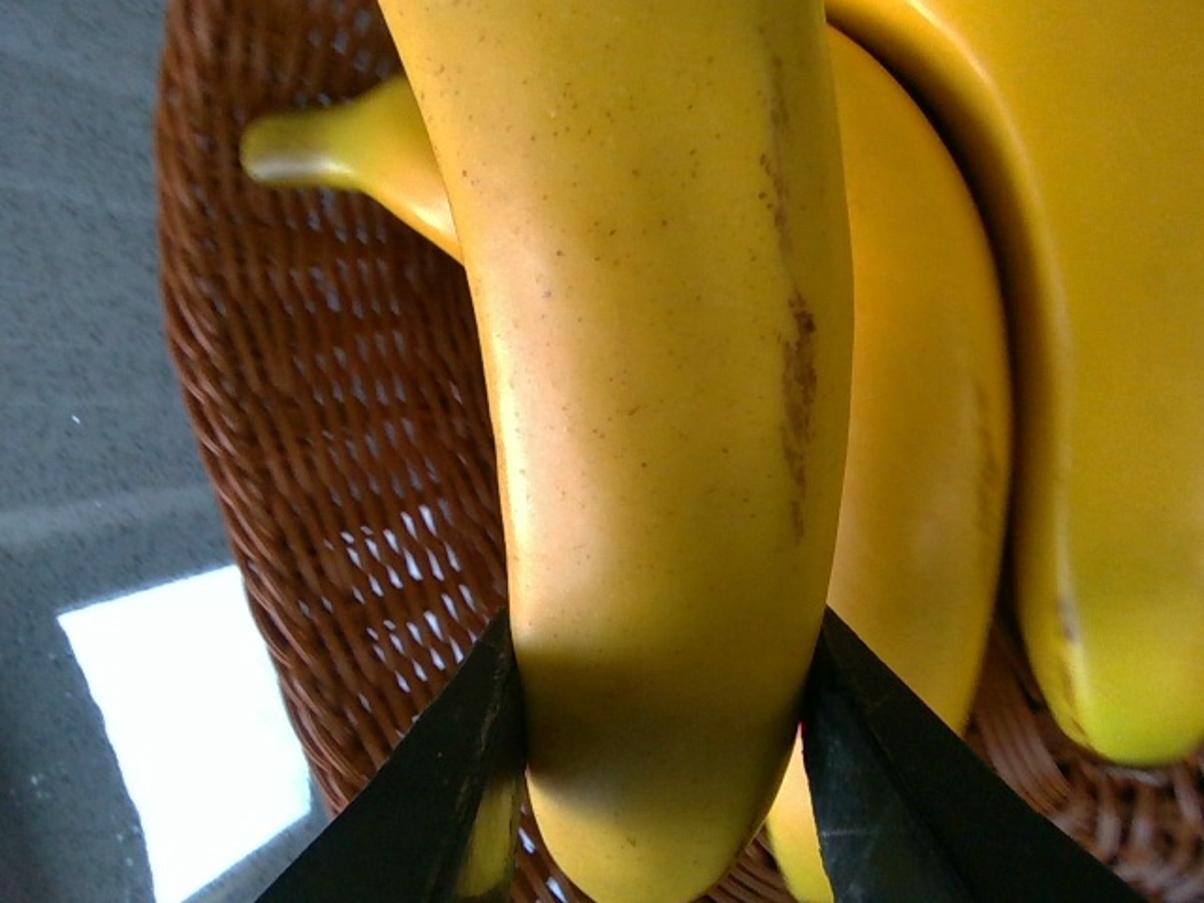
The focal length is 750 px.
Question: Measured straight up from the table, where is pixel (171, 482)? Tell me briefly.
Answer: Its height is 0 millimetres.

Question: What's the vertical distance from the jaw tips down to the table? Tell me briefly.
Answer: I'd estimate 93 millimetres.

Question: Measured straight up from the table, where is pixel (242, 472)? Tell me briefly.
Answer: It's 65 millimetres up.

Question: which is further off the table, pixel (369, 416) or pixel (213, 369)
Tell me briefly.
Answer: It's pixel (213, 369).

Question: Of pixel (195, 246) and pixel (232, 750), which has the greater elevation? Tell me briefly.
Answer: It's pixel (195, 246).

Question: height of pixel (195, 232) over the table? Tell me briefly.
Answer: Its height is 66 millimetres.

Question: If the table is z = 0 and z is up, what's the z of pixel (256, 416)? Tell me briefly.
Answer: It's 60 millimetres up.

